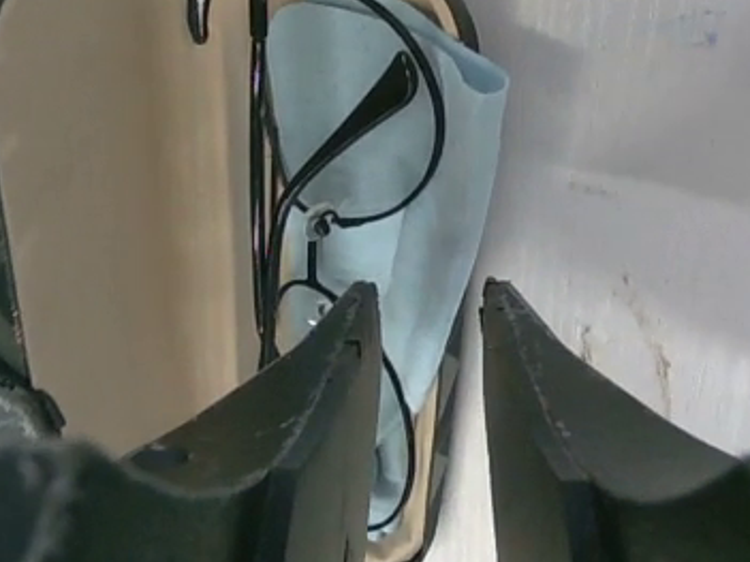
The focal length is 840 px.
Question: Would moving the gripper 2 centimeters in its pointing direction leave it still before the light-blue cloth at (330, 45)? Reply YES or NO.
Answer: YES.

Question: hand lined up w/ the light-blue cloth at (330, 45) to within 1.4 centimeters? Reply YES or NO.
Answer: NO.

